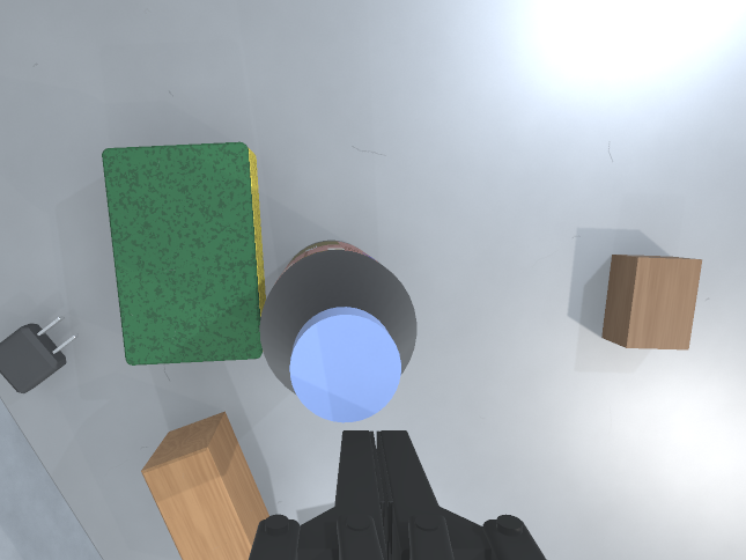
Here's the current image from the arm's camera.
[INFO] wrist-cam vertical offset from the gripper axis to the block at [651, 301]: 0.6 inches up
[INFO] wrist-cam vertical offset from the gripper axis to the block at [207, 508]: 3.3 inches down
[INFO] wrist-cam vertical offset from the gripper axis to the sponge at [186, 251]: 1.7 inches up
